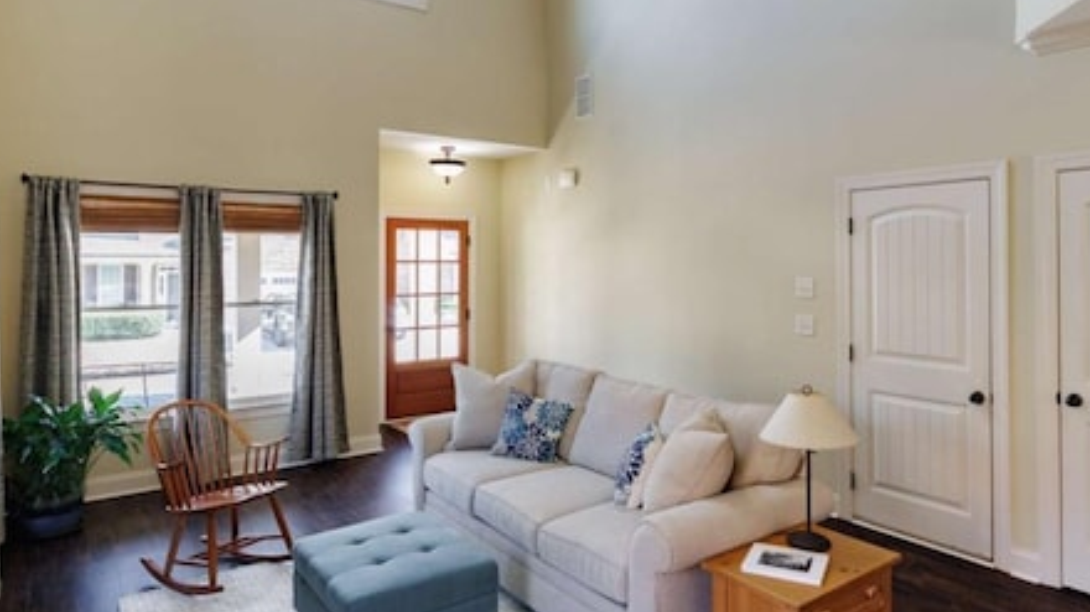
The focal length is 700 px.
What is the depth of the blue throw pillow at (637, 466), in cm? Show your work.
Endpoints: (651, 424), (620, 505)
Actual span ≈ 39.2 cm
Apparent span = sqrt((651 - 620)^2 + (505 - 424)^2) = 87 px
Distance = focal length * actual span / apparent span = 700 * 39.2 / 87 = 315.4 cm
